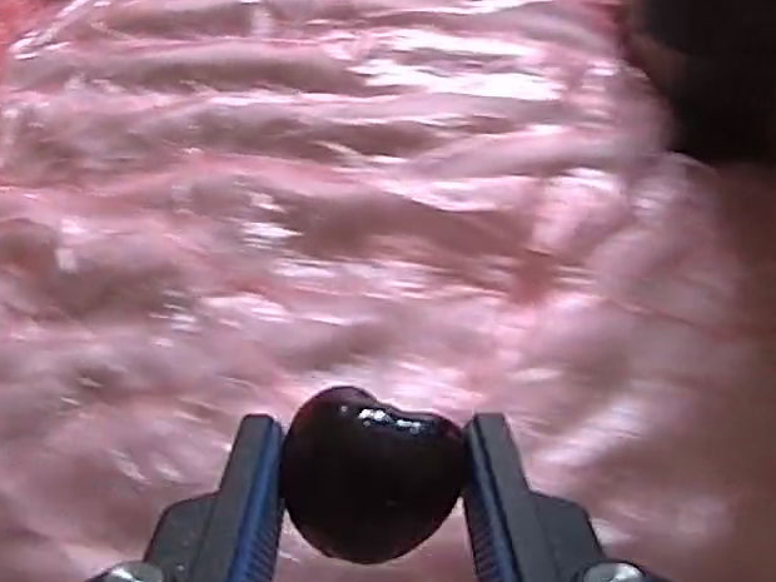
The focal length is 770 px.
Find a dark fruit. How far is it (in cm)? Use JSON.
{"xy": [374, 478], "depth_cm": 10.9}
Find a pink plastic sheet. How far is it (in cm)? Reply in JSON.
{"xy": [367, 145], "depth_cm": 24.4}
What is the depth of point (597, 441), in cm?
16.7
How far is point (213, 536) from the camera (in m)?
0.090
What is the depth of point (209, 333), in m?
0.200
